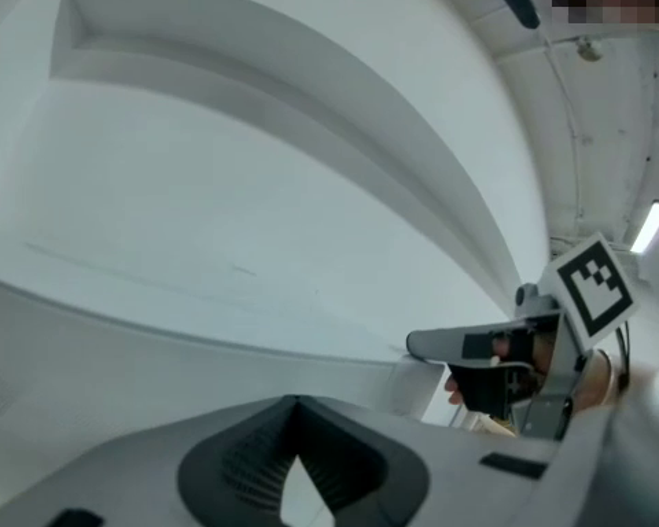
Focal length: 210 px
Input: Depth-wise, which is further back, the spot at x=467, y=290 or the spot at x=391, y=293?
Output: the spot at x=467, y=290
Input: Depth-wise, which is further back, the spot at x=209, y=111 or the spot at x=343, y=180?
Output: the spot at x=343, y=180
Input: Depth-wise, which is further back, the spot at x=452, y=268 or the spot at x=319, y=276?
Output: the spot at x=452, y=268
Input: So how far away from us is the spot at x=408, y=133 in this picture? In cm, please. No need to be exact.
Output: 48 centimetres
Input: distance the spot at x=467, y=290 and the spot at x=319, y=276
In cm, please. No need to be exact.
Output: 85 centimetres
